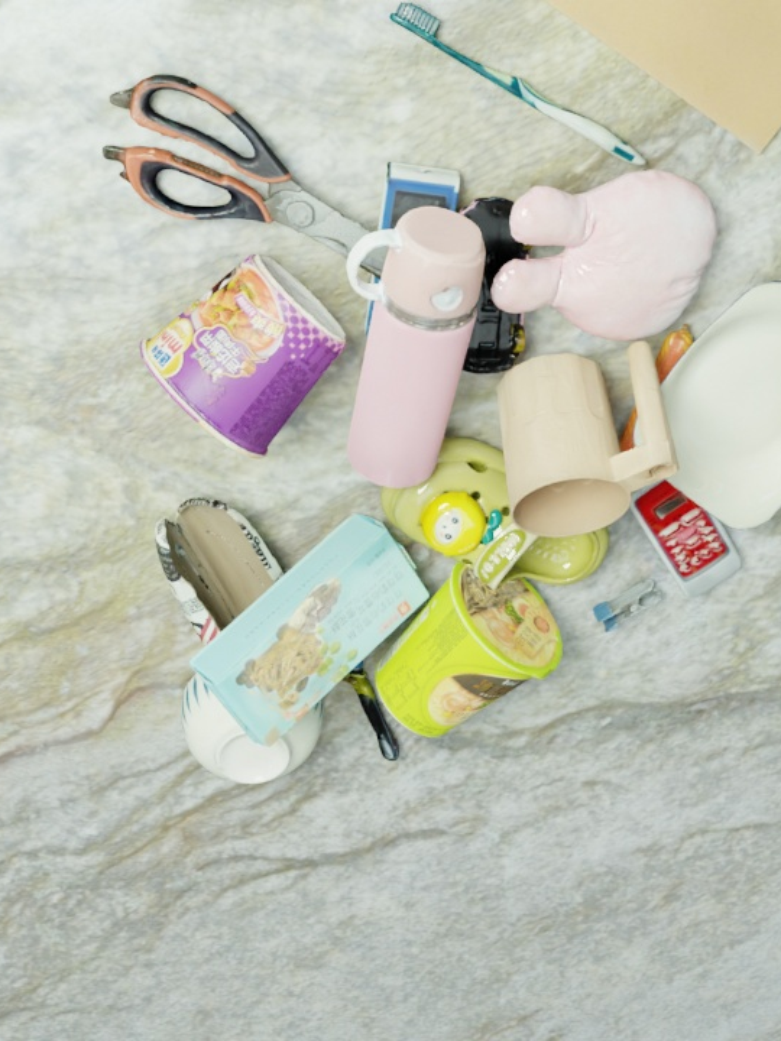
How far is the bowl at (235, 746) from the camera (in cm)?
108.2
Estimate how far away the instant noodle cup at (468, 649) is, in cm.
104.8
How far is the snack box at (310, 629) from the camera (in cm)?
98.9
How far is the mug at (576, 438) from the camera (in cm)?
92.0
